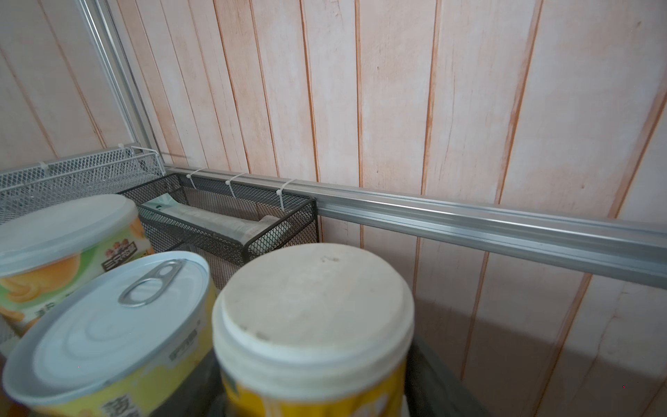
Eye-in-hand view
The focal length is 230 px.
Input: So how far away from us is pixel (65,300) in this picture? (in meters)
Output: Approximately 0.115 m.
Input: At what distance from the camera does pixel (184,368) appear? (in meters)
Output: Approximately 0.097 m.
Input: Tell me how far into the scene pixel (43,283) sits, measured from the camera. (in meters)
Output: Approximately 0.117 m.
